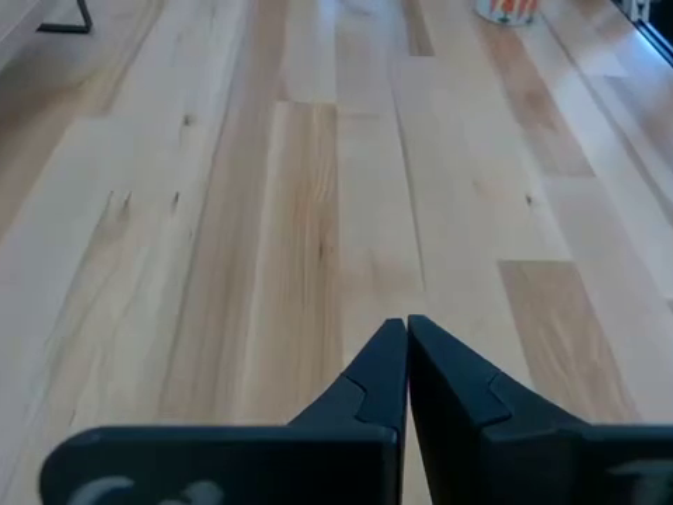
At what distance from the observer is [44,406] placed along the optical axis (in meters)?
0.184

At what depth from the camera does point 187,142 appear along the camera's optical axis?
29.5 cm

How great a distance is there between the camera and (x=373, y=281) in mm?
232

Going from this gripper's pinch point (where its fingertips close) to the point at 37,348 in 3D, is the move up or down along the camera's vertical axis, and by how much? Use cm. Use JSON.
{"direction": "down", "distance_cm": 2.1}

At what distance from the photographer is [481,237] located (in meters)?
0.256

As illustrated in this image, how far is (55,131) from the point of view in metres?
0.294

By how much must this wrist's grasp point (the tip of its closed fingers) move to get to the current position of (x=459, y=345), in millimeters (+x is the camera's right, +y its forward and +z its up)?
(7, -23, 2)

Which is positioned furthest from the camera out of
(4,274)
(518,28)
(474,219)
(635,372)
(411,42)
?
(518,28)

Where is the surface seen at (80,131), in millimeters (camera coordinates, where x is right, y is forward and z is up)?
(-161, 295, 77)

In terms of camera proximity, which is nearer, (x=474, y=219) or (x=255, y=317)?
(x=255, y=317)

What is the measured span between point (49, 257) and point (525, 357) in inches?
9.28

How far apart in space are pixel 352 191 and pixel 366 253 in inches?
1.91

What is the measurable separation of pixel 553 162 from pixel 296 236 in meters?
0.188

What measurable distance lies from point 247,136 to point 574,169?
0.222m

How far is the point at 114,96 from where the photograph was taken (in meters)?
0.321

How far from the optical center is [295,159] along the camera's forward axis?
290 millimetres

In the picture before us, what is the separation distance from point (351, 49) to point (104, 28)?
202mm

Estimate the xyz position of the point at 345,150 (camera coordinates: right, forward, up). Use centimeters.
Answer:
(0.6, 29.9, 6.7)

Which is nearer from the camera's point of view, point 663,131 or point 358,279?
point 358,279

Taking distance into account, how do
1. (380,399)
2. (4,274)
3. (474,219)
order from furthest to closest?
(474,219) → (4,274) → (380,399)

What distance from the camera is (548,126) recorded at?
332 millimetres

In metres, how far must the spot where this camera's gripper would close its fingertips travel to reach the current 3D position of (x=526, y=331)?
0.133

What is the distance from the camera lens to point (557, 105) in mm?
351

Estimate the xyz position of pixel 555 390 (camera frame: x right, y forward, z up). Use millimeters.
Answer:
(97, 195, -61)

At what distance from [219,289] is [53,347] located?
73 millimetres

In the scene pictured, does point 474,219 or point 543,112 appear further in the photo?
point 543,112

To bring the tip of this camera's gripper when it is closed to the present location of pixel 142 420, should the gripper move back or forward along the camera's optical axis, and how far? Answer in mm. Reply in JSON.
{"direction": "forward", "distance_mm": 74}
